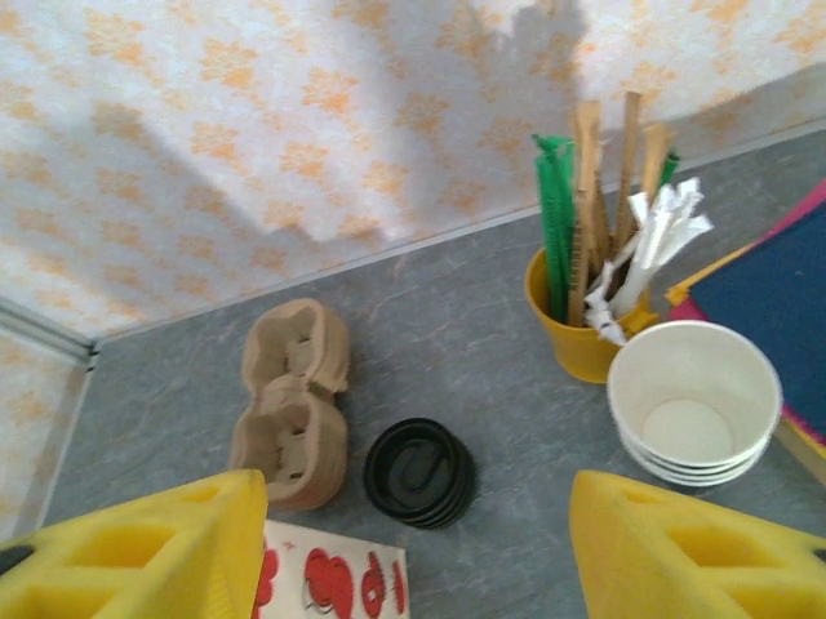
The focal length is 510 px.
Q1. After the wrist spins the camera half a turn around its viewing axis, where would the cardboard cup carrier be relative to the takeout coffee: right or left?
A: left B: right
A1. B

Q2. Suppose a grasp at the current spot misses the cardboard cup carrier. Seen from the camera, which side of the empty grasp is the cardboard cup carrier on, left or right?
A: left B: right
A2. A

